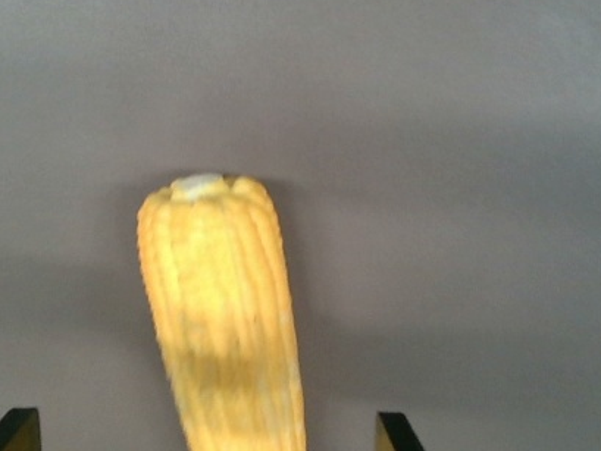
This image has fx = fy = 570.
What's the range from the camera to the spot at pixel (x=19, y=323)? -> 23.6 centimetres
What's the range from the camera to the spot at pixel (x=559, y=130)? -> 21.6 centimetres
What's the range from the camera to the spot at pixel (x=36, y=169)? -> 21.7 centimetres
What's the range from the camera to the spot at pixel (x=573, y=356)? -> 24.4 centimetres
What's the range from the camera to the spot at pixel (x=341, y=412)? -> 25.1 centimetres
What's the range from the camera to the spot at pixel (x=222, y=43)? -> 20.5 centimetres
